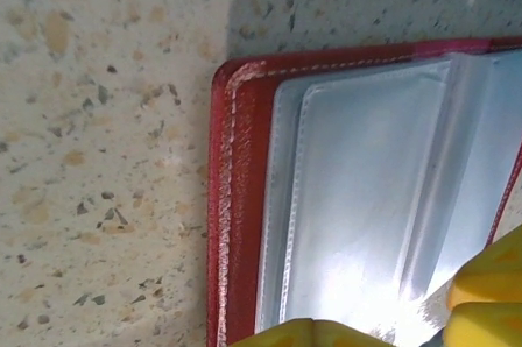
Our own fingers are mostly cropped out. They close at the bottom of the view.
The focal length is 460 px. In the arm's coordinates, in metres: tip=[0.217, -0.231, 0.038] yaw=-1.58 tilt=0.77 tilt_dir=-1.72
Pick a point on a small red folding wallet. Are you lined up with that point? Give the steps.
Small red folding wallet: pixel (238, 191)
Where the gripper would land if lowered straight down: (248, 287)
Offset right in the image ≈ 0.000 m
Offset up in the image ≈ 0.027 m
Image right, in the arm's axes = (cos(yaw), sin(yaw)) = (cos(-1.58), sin(-1.58)) = (-0.009, -1.000)
Image up, in the arm's axes = (-sin(yaw), cos(yaw)) = (1.000, -0.009)
Move = offset right × image right + offset up × image up = 0.000 × (-0.009, -1.000) + 0.027 × (1.000, -0.009) = (0.027, 0.000) m
Target = tip + move = (0.217, -0.231) + (0.027, 0.000) = (0.244, -0.231) m
Length of the move = √(0.027² + 0.000²) = 0.027 m
Lined up (within 0.02 m)? 0.027 ≥ 0.02, so no
